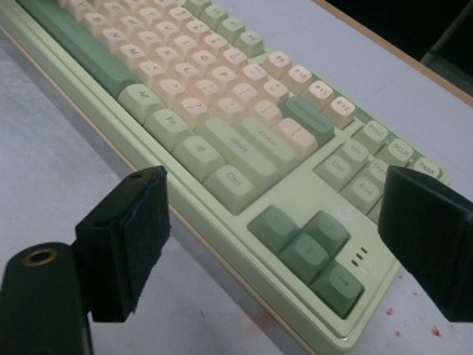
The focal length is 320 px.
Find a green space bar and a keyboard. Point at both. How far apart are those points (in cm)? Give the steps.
Green space bar: pixel (105, 67), depth ≈ 18.0 cm
Keyboard: pixel (207, 107), depth ≈ 18.8 cm
Offset across the image ≈ 6.0 cm
Depth offset = 18.8 - 18.0 = 0.8 cm
Distance = sqrt(offset across the image^2 + depth offset^2) = sqrt(6.0^2 + 0.8^2) = 6.1 cm
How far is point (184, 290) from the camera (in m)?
0.14
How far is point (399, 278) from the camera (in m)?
0.19
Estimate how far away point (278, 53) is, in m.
0.23
